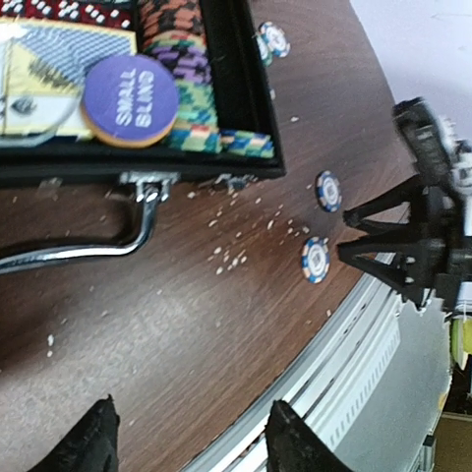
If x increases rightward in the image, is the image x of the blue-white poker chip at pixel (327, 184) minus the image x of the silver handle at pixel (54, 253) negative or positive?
positive

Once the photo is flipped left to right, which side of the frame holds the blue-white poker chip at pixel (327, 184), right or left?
left

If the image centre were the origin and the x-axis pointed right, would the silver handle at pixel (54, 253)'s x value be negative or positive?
negative

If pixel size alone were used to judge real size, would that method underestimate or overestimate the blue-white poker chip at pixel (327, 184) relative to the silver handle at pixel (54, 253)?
underestimate

